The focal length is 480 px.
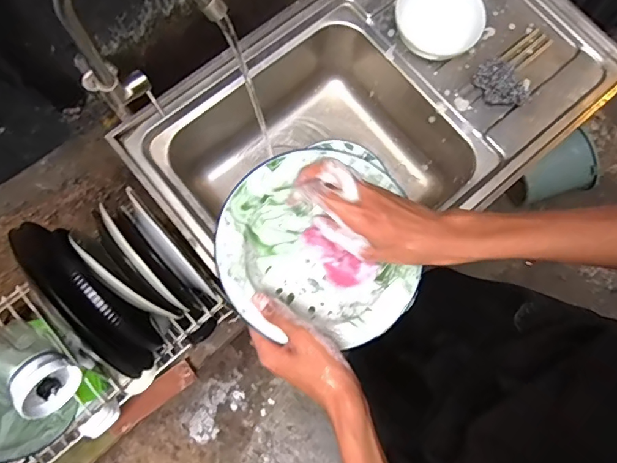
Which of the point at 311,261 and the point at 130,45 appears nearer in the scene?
the point at 311,261

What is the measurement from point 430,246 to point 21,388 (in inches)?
23.25

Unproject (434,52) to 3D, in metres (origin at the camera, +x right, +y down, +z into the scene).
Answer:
(0.206, -0.293, 0.777)

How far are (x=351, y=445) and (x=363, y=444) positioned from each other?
0.01 m

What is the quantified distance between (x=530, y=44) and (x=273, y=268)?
63.7 centimetres

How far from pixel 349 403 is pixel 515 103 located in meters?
0.60

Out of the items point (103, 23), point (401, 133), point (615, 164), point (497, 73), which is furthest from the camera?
point (615, 164)

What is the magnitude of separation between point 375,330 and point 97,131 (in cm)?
62.2

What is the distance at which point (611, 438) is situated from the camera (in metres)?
0.30

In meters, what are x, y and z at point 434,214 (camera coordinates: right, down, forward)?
(0.120, -0.016, 0.453)

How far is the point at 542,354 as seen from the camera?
17.98 inches

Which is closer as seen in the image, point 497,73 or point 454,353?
point 454,353

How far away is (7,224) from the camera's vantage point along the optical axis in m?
0.86

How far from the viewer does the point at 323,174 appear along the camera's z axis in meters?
0.45

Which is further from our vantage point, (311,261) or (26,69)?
(26,69)

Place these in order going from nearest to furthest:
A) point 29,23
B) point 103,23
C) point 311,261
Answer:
point 311,261 → point 29,23 → point 103,23

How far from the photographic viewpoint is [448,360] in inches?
21.78

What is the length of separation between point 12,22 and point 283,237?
0.41 metres

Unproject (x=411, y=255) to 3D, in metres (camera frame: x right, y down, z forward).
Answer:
(0.098, 0.022, 0.452)

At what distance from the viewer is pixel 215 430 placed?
1.32 meters

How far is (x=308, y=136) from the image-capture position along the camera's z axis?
955 millimetres

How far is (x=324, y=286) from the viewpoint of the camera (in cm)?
51.5

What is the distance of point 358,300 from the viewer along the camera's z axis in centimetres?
51.2
